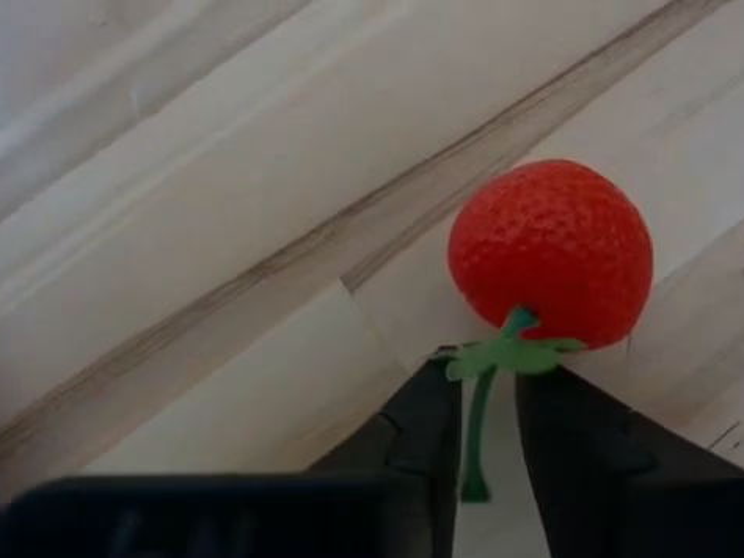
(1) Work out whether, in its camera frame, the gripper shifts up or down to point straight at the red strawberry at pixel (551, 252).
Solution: up
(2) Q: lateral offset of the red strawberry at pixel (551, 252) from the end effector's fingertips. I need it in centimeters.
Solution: right by 1.0 centimeters
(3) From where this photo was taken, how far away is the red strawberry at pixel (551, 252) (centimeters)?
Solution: ~9.2 centimeters
